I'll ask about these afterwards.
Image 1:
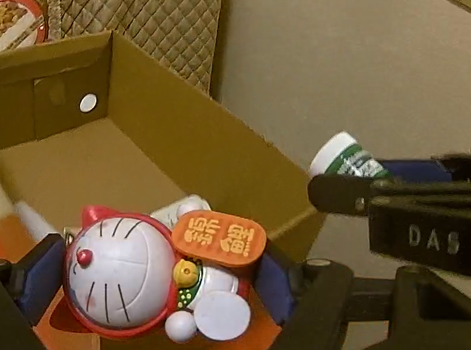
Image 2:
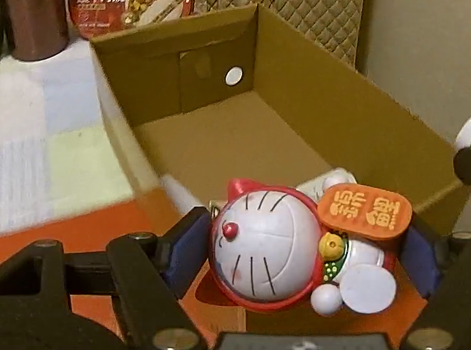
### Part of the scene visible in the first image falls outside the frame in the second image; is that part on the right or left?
right

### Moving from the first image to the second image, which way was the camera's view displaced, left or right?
left

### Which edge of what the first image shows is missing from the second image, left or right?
right

